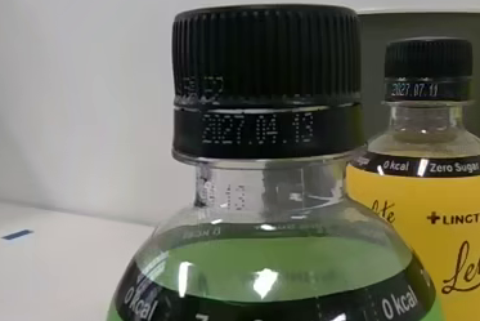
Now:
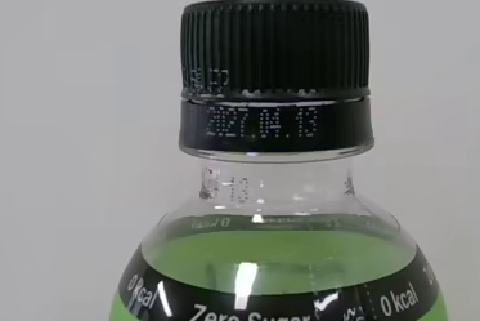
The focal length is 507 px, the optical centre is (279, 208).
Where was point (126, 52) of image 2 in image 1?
out of view
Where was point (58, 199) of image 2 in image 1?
out of view
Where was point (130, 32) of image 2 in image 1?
out of view
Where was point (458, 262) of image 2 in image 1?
out of view
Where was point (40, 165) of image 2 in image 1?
out of view
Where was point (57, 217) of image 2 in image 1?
out of view
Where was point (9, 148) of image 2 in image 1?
out of view
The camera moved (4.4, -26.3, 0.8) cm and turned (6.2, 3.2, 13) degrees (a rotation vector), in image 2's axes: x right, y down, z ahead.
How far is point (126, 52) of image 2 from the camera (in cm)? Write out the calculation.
Same point in image 1: out of view, so can't triangulate
Estimated depth ≈ 42.6 cm
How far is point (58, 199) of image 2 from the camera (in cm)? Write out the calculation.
Same point in image 1: out of view, so can't triangulate
Estimated depth ≈ 49.1 cm
